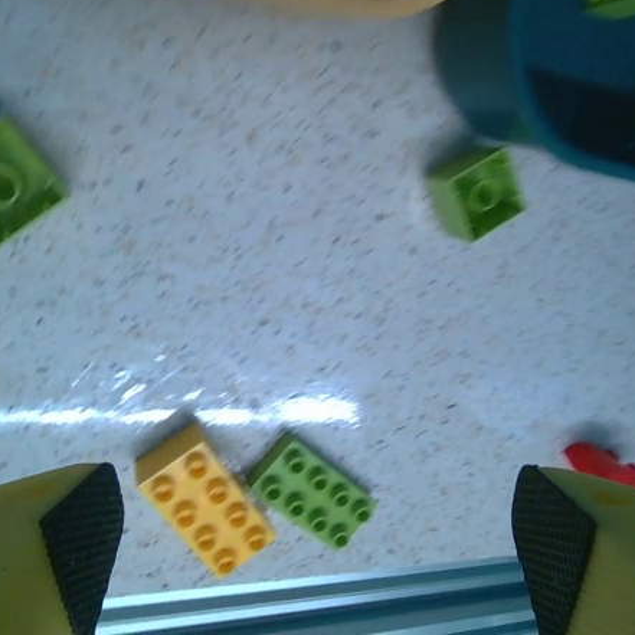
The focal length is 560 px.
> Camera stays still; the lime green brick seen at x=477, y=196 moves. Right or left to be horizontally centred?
Left
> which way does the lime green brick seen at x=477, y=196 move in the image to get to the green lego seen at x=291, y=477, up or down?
Down
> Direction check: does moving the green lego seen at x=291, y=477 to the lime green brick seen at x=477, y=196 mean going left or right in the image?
Right
